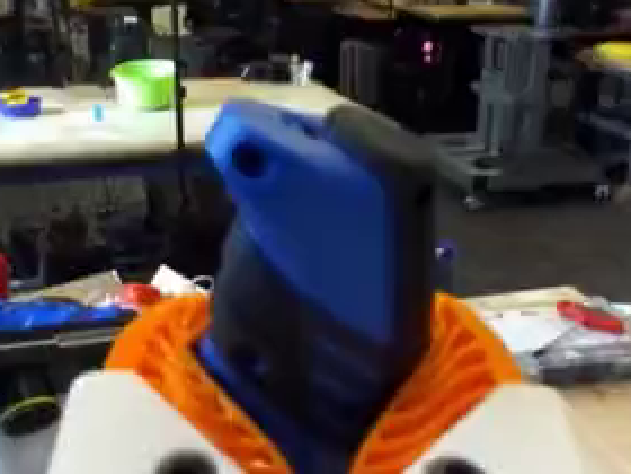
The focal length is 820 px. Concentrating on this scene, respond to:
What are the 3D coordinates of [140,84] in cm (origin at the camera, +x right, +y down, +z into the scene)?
(-51.6, -45.0, 242.8)

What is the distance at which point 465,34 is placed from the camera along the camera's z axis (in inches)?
187.77

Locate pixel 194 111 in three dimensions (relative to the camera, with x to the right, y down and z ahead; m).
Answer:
(-0.381, -0.395, 2.599)

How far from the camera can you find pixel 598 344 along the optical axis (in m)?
0.87

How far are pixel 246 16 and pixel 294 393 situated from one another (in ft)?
17.94

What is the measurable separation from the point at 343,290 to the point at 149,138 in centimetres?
221.5

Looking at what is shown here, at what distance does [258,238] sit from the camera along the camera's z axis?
0.449 feet

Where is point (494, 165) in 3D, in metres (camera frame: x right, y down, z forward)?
(0.889, -0.353, 4.128)

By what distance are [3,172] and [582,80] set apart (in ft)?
10.77

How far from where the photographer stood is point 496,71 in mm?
4263

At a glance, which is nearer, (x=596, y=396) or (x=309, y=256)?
(x=309, y=256)

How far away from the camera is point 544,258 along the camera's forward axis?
10.823 feet

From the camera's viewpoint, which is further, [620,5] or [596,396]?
[620,5]

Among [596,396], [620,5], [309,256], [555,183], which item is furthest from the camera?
[620,5]

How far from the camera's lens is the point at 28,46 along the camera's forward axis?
3.86 metres

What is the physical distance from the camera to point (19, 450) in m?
0.27

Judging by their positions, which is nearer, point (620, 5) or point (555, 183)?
point (555, 183)

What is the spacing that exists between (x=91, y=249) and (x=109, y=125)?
60.2 cm

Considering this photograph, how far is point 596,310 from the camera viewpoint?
37.02 inches

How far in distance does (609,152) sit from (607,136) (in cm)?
11.8

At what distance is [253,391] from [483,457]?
42 millimetres

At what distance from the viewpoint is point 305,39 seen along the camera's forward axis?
5340 millimetres

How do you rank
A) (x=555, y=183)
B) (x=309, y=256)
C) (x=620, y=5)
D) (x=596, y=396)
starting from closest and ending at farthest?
(x=309, y=256) → (x=596, y=396) → (x=555, y=183) → (x=620, y=5)
